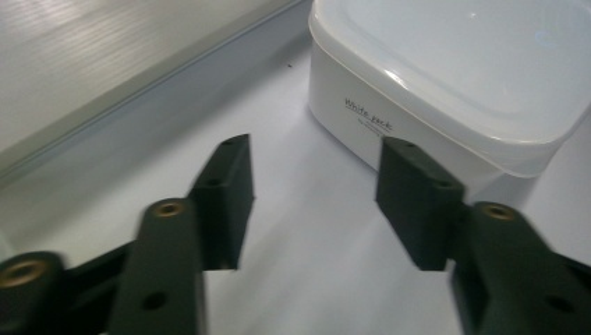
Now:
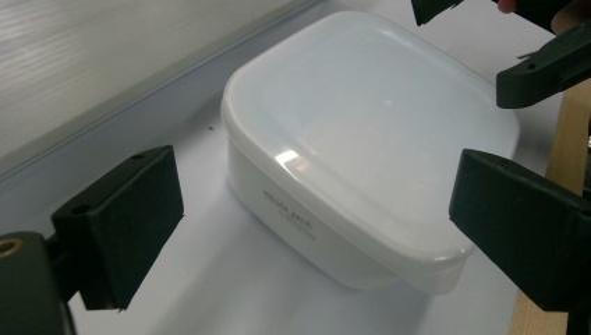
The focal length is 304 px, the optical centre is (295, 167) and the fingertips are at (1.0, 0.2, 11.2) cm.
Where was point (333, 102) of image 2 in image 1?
[417, 13]
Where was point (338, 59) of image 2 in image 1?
out of view
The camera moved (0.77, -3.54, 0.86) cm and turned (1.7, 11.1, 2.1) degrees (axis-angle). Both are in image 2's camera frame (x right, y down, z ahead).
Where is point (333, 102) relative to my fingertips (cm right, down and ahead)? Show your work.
Same point in image 1: (417, 13)
Lens distortion: small
Without the rotation = (417, 13) rotated by (-1.7, -11.1, -2.1) degrees = (347, 29)
Shift in y = 29 − 102 = -73 px
Pixels from centre = 29 − 167 = -138 px
Depth = (focal length × move down − pixels from centre × move ahead) / shift = (304 × (-3.54) − (-138) × 0.86) / (-73) = (-1076.16 − (-118.68)) / (-73) = -957.48 / (-73) = 13.1 cm
Right of the camera = (x − centre x) × depth / focal length = (333 − 295) × 13.1 / 304 = 1.6 cm
Down from the camera = (y − centre y) × depth / focal length = (102 − 167) × 13.1 / 304 = -2.8 cm
Offset = (right, down, depth) − fingertips = (1.6, -2.8, 13.1) − (1.0, 0.2, 11.2) = (0.6, -3.0, 1.9) cm
If I closed now, would that point be between the fingertips? no
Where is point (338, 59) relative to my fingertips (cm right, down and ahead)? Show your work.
Same point in image 1: out of view, so can't triangulate
Depth by eye ≈ 14.5 cm
Right of the camera = (x − centre x) × depth / focal length = (338 − 295) × 14.5 / 304 = 2.1 cm
Down from the camera = (y − centre y) × depth / focal length = (59 − 167) × 14.5 / 304 = -5.2 cm
Offset = (right, down, depth) − fingertips = (2.1, -5.2, 14.5) − (1.0, 0.2, 11.2) = (1.1, -5.4, 3.3) cm
If I closed now, would that point be between the fingertips? no
